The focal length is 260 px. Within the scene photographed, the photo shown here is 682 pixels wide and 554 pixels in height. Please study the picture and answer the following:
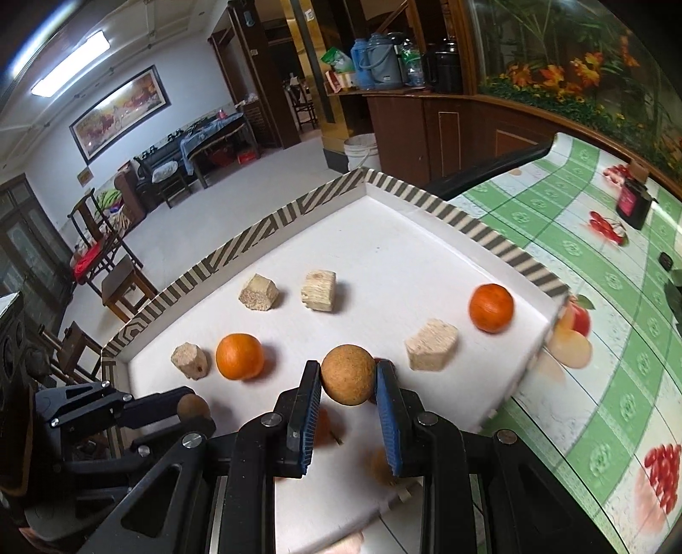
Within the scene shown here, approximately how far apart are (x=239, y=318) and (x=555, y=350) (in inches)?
9.70

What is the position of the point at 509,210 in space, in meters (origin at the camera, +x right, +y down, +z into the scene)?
(0.187, -0.104, 0.240)

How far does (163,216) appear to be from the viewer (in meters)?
2.808

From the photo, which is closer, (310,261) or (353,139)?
(310,261)

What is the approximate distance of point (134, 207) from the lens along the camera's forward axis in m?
2.930

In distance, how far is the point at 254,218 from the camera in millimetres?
1935

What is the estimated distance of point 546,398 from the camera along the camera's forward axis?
0.407 ft

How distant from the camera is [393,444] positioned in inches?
2.87

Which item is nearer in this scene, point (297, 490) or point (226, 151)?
point (297, 490)

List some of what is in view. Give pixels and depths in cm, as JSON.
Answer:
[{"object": "small orange", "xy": [491, 308], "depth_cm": 14.5}, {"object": "dark brown ball", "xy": [193, 408], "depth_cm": 13.1}, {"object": "tan ball", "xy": [348, 374], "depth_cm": 10.7}, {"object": "tray", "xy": [426, 200], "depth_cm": 20.5}]

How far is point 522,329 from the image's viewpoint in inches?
6.06

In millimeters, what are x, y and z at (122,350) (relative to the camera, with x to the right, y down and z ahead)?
(-218, 47, 189)

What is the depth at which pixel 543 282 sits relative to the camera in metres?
0.143

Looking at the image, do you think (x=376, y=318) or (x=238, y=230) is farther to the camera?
(x=238, y=230)

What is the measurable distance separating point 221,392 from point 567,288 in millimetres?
253

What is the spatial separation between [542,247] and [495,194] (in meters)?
0.097

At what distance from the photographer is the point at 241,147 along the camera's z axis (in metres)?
3.170

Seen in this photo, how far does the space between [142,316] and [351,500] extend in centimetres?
22.3
